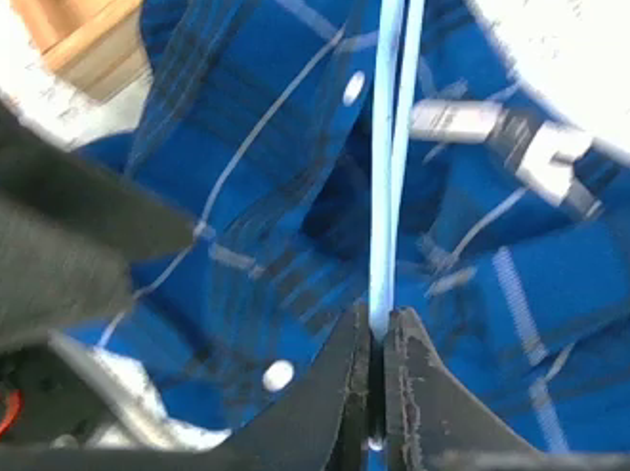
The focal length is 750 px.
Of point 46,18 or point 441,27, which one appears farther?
point 46,18

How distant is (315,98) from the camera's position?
37.1 cm

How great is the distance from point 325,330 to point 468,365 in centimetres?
6.4

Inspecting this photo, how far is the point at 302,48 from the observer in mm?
384

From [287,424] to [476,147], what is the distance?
289 millimetres

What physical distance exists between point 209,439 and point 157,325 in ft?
0.30

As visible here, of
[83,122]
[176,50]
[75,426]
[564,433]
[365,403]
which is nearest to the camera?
[365,403]

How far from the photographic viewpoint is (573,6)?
1.384 feet

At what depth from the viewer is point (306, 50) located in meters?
0.39

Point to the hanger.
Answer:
[392,88]

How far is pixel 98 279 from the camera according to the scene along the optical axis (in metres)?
0.18

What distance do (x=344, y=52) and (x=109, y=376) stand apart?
0.807ft

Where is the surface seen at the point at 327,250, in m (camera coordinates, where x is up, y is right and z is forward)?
(-0.007, 0.006, 0.342)

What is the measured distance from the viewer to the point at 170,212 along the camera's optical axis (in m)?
0.28

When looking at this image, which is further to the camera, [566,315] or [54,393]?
[54,393]

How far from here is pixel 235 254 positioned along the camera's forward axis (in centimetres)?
37.0

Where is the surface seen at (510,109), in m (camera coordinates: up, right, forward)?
(0.065, 0.101, 0.378)

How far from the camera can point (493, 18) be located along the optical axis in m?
0.44
